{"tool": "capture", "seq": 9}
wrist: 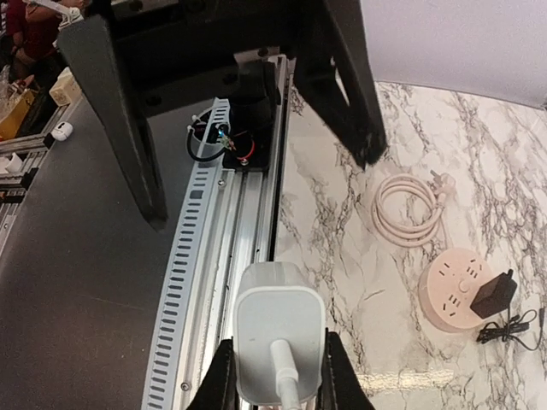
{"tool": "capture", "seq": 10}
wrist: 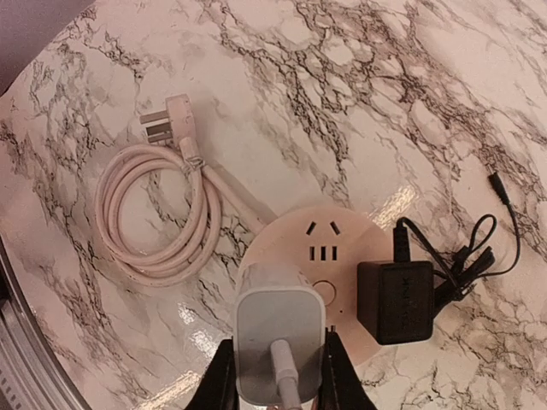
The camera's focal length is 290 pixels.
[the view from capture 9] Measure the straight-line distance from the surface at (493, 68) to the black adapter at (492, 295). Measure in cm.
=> 58.3 cm or so.
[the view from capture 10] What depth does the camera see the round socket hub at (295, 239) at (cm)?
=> Close to 16.6 cm.
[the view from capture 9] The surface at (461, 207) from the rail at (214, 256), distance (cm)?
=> That's roughly 35.6 cm.
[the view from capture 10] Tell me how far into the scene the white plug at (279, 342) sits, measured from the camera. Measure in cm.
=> 8.2 cm.
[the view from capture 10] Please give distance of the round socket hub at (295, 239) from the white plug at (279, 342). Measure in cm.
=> My estimate is 8.8 cm.
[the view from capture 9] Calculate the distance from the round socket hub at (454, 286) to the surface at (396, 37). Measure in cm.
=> Approximately 49.8 cm.
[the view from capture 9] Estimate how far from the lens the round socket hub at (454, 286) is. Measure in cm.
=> 28.4 cm, roughly.
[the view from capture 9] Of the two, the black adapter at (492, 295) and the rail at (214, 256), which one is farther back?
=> The rail is further away.
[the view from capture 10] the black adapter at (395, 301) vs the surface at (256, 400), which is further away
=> Probably the black adapter at (395, 301).
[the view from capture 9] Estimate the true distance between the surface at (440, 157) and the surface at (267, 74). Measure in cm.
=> It comes to 30.0 cm.
